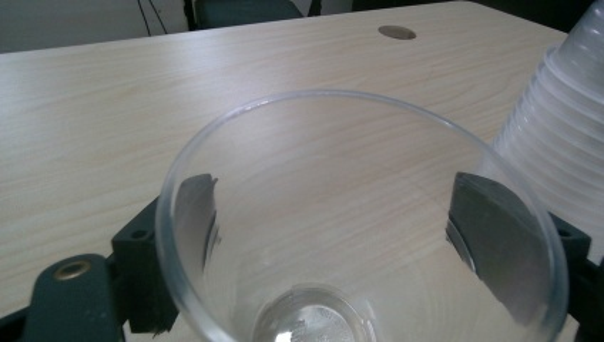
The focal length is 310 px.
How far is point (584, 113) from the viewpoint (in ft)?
0.337

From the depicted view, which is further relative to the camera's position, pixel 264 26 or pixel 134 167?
pixel 264 26

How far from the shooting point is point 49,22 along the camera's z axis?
1.056 meters

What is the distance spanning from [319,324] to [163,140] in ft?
0.506

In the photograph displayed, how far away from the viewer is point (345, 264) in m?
0.148

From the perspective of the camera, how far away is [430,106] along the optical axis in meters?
0.267

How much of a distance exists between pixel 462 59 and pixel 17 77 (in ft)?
1.406

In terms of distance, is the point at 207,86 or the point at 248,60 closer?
the point at 207,86

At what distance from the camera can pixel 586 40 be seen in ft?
0.343

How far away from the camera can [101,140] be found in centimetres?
20.4

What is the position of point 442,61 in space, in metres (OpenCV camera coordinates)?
(0.153, -0.120, 0.337)

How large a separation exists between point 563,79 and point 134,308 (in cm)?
15.0

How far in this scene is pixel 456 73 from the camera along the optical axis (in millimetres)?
318

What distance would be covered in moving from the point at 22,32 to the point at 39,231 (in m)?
1.308

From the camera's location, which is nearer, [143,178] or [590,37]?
[590,37]

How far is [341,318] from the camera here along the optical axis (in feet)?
0.436

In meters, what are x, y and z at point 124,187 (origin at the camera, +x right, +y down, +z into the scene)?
(-0.102, 0.009, 0.177)
